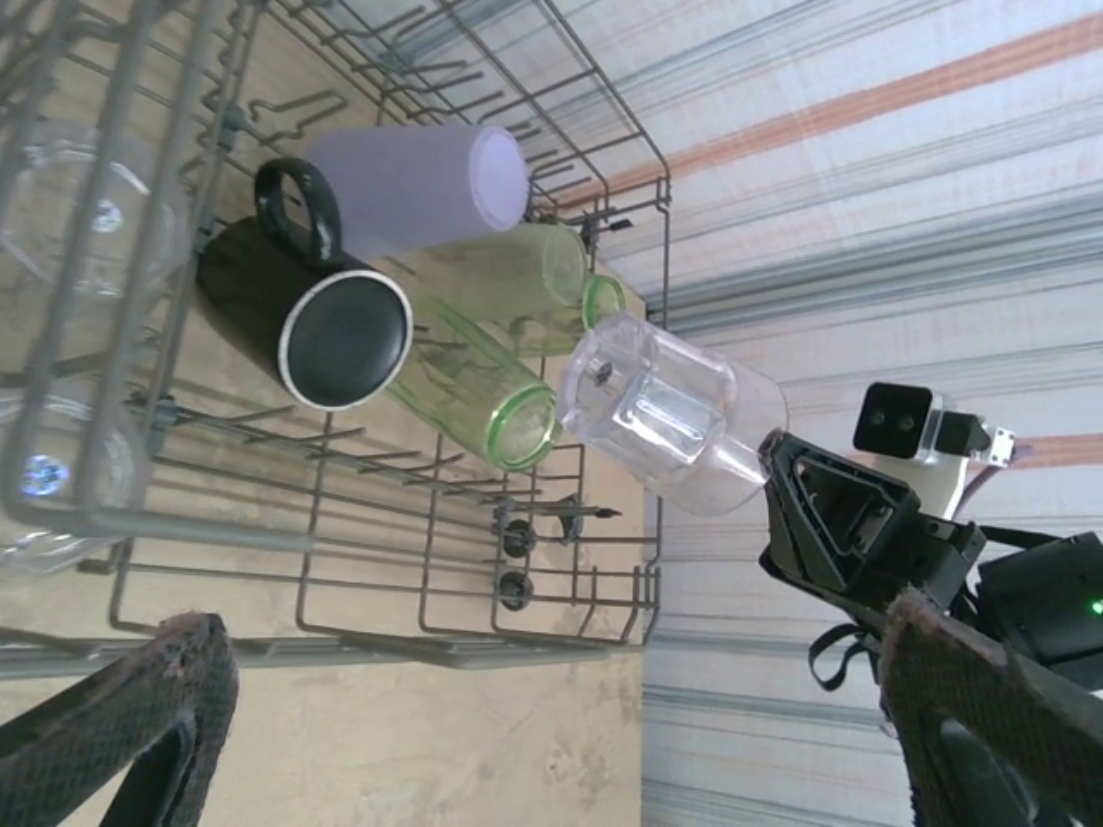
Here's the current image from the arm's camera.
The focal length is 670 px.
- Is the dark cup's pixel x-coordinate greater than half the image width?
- no
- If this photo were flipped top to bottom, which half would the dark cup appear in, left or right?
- left
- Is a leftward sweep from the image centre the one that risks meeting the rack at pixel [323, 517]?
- yes
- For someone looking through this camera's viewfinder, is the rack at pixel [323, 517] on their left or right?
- left
